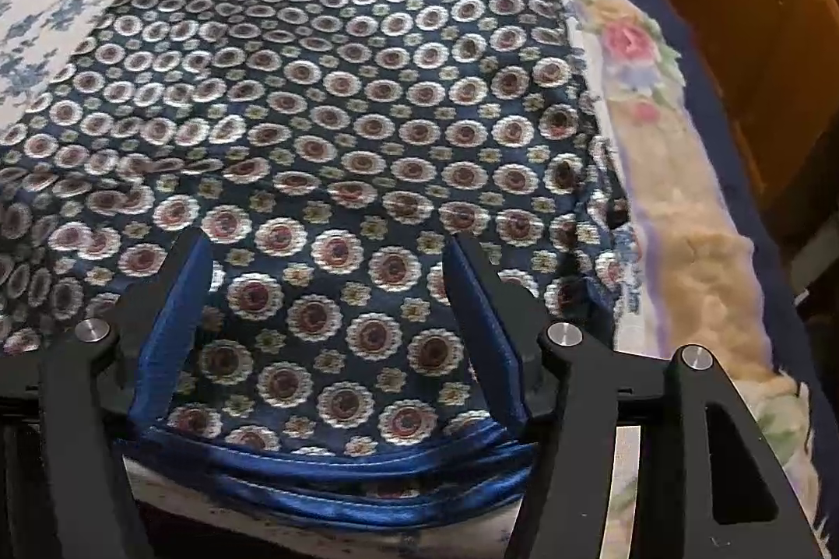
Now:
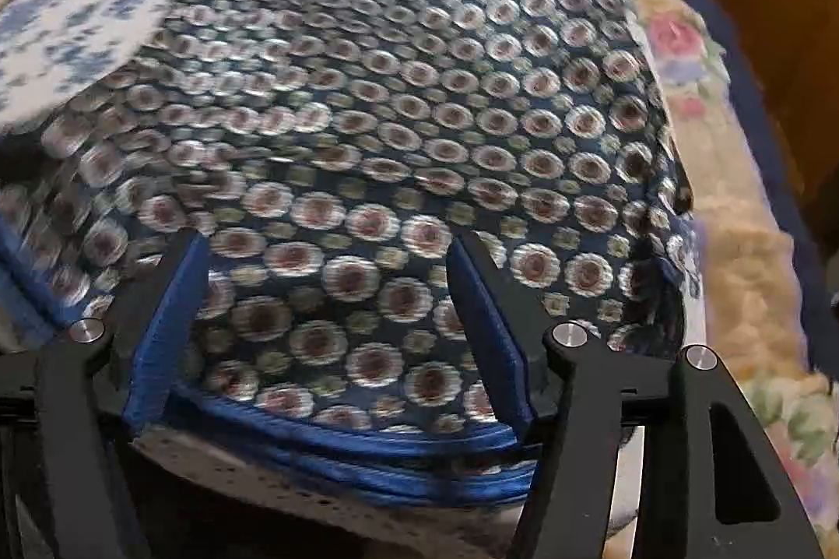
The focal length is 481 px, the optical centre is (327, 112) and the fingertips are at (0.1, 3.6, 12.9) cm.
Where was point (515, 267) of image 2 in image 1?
[431, 284]
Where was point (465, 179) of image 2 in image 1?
[378, 192]
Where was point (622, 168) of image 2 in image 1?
[550, 179]
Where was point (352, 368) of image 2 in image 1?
[259, 388]
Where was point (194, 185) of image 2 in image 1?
[106, 191]
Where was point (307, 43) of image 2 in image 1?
[229, 55]
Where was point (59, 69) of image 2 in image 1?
out of view
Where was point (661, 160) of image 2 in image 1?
[592, 172]
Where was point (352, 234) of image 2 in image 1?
[258, 249]
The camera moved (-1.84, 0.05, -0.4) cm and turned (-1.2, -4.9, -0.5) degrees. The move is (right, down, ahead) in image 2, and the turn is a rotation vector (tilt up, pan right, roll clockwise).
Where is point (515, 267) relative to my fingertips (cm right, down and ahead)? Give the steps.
Same point in image 1: (431, 284)
Lens distortion: too large to triangulate
Depth by eye: about 14.6 cm
Right of the camera: about 6.3 cm
Down from the camera: about 5.2 cm
From the fingertips = (right, down, depth) - fingertips = (6.3, 5.2, 14.6) - (0.1, 3.6, 12.9) = (6.2, 1.6, 1.7) cm
Would closing now pinch that exact spot? no
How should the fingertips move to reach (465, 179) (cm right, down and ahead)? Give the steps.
Same point in image 1: (378, 192)
Lens distortion: too large to triangulate
Depth by eye: about 17.2 cm
Right of the camera: about 5.1 cm
Down from the camera: about 2.5 cm
From the fingertips = (right, down, depth) - fingertips = (5.1, 2.5, 17.2) - (0.1, 3.6, 12.9) = (5.0, -1.1, 4.3) cm
Would closing now pinch that exact spot? no
